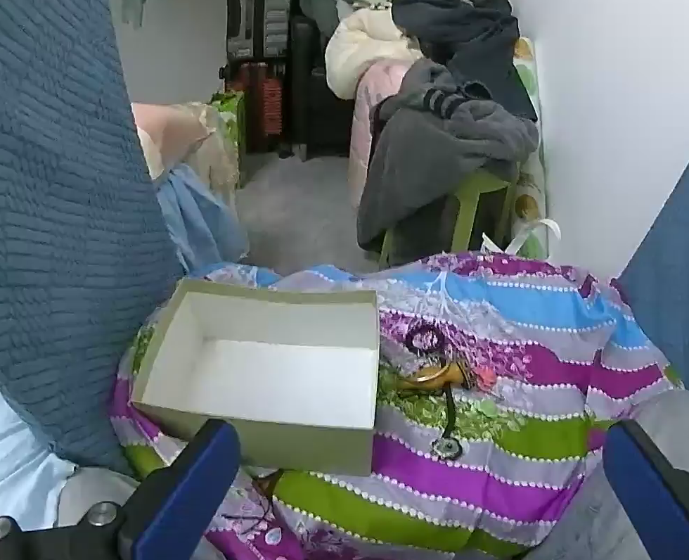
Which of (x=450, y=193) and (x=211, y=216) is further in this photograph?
(x=450, y=193)

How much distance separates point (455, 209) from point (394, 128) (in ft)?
0.815

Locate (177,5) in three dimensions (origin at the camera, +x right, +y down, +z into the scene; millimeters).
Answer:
(-938, -1412, 1814)

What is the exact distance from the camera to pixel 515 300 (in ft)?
2.012

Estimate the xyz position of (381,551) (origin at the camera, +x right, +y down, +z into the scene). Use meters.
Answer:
(0.030, 0.300, 0.412)

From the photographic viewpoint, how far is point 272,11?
1434 mm

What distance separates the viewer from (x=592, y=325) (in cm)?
55.2

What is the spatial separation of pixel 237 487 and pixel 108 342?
0.206 metres

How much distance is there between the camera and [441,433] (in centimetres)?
46.0

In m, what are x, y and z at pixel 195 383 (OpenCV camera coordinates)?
(-0.193, 0.127, 0.515)

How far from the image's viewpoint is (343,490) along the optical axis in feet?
1.360

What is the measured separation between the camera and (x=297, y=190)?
1.657 metres

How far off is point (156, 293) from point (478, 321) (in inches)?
17.68

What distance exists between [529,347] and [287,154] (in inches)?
61.00

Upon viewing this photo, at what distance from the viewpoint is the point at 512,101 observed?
101.5 cm

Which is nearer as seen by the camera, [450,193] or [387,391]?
[387,391]

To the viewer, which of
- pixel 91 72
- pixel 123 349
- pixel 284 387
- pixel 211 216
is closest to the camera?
pixel 91 72

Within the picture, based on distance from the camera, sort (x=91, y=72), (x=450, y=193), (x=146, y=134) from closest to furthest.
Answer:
(x=91, y=72)
(x=146, y=134)
(x=450, y=193)

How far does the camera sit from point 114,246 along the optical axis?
439 mm

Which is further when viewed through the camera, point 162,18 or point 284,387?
point 162,18

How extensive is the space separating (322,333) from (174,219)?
29.8 centimetres

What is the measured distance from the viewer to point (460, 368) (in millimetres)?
495

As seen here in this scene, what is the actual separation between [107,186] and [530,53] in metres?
1.145
